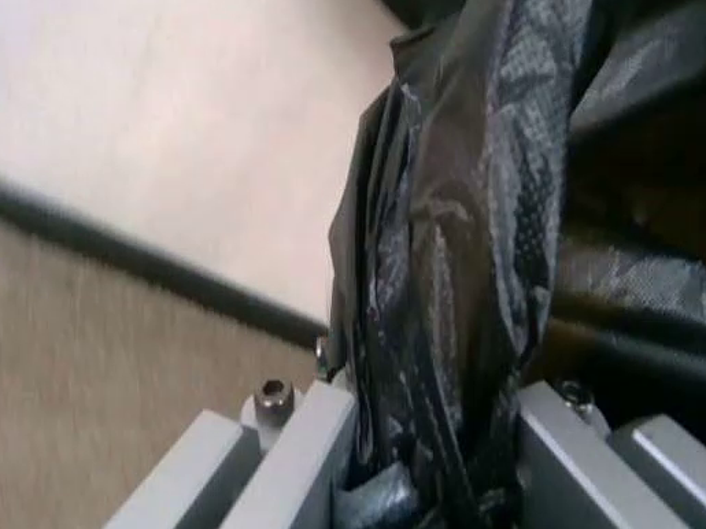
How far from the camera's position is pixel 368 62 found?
0.414 metres

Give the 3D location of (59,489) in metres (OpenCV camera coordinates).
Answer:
(-0.289, 0.167, 0.436)

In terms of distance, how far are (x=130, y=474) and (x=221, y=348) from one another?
6.62 inches

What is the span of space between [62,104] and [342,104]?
26.5cm

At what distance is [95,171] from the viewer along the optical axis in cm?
46.8

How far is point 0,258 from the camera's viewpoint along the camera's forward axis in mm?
486

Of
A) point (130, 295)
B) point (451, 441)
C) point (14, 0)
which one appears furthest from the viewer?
point (130, 295)

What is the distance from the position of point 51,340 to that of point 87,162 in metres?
0.154

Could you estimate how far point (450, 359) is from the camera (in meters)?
0.080

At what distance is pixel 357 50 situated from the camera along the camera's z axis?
406mm

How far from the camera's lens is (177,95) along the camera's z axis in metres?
0.420

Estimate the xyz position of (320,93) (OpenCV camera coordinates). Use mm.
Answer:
(-31, -125, 432)

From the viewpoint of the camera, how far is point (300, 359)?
0.695 metres

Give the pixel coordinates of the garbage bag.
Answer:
(466, 270)

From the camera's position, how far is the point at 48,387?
46.6 cm

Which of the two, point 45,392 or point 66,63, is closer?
point 66,63

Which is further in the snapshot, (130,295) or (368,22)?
(130,295)

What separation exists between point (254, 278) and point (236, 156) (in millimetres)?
166
